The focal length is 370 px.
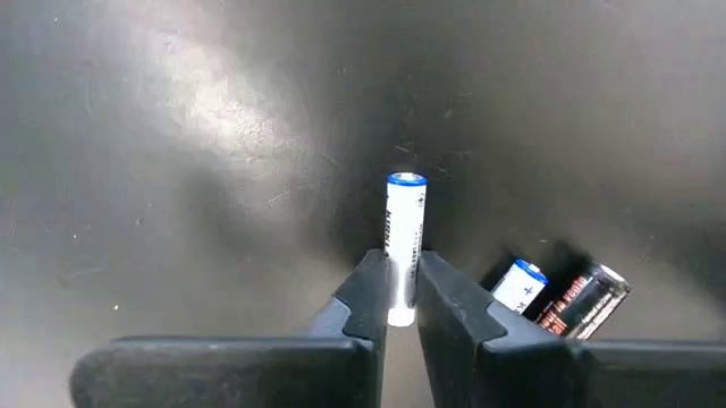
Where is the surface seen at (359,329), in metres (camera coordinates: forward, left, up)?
(0.062, 0.001, -0.021)

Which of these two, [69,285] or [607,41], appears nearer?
[607,41]

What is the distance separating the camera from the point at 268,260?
100mm

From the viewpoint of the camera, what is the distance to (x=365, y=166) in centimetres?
9.3

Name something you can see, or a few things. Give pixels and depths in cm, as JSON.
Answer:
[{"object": "silvery-white battery", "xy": [404, 232], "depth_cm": 9.7}]

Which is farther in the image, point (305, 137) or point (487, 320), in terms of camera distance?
point (305, 137)

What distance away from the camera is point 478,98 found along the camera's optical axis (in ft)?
0.29

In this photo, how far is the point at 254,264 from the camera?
101mm

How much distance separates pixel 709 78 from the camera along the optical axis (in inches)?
3.37

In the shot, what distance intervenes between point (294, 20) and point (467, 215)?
64 mm

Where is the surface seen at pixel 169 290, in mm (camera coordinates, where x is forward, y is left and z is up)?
(104, 56, -24)

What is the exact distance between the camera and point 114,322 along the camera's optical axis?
4.23 inches

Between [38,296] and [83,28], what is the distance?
0.08m

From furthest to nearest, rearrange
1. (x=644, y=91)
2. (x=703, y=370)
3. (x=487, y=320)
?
(x=644, y=91)
(x=487, y=320)
(x=703, y=370)

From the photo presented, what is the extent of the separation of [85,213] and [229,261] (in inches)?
1.59

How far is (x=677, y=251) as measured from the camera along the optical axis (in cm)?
9.8

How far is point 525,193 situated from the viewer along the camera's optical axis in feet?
0.31

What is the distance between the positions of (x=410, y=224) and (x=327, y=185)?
0.02m
